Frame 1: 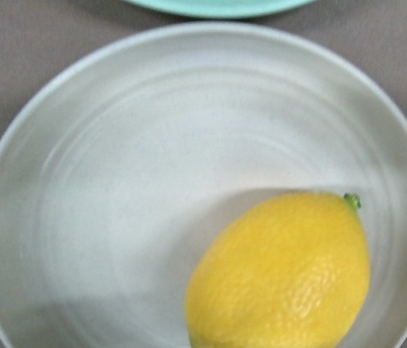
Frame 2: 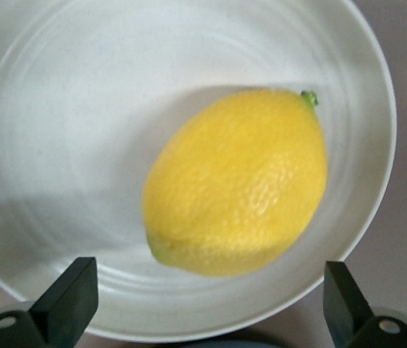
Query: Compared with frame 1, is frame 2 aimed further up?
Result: no
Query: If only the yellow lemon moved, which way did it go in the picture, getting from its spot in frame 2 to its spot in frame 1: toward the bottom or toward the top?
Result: toward the bottom
